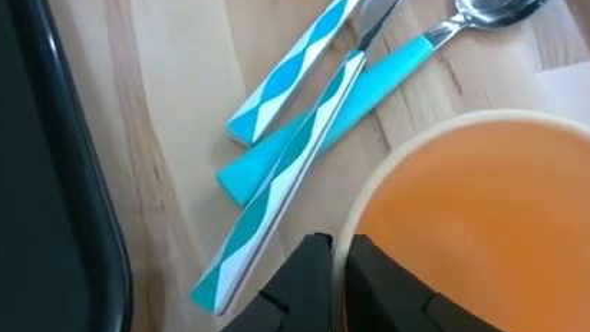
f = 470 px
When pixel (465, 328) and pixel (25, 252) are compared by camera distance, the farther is pixel (25, 252).
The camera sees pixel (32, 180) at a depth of 19.6 centimeters.
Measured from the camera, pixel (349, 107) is 19.7 centimeters away.
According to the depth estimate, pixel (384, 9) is 22.0 centimeters from the camera.
